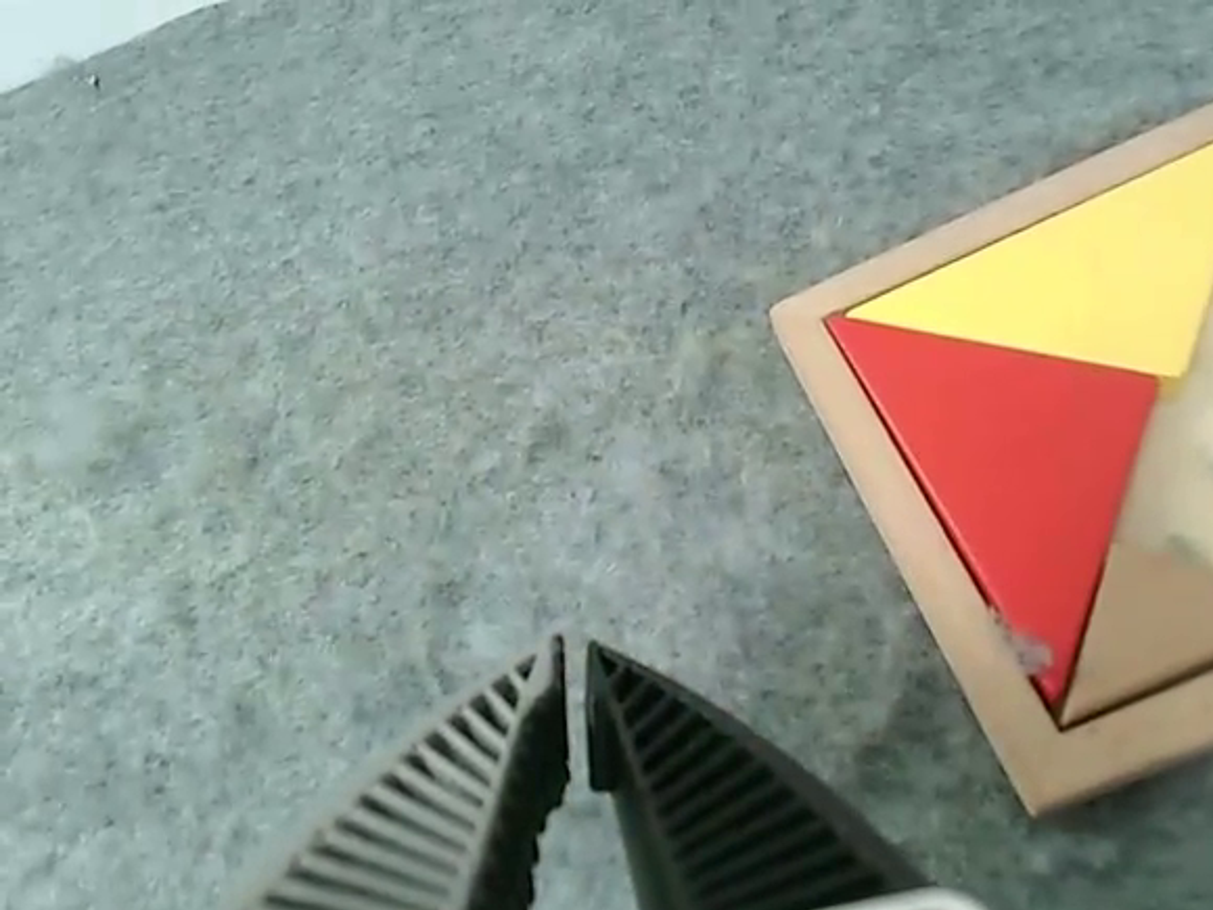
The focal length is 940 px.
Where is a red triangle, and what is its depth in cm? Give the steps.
Pixel: (1019, 440)
Edges: (938, 514), (1157, 387)
Span in pixels = sqrt((1157 - 938)^2 + (514 - 387)^2) = 253 px
Real span: about 4.7 cm
Depth = focal length * real span / span in pixels = 940 * 4.7 / 253 = 17.5 cm
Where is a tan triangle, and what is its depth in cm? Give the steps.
Pixel: (1168, 618)
Edges: (1147, 551), (1198, 668)
Span in pixels = sqrt((1198 - 1147)^2 + (668 - 551)^2) = 128 px
Real span: about 2.1 cm
Depth = focal length * real span / span in pixels = 940 * 2.1 / 128 = 15.4 cm
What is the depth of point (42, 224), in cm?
34.8
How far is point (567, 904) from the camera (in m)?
0.176
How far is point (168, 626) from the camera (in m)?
0.236
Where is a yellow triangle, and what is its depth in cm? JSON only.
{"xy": [1103, 283], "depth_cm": 19.4}
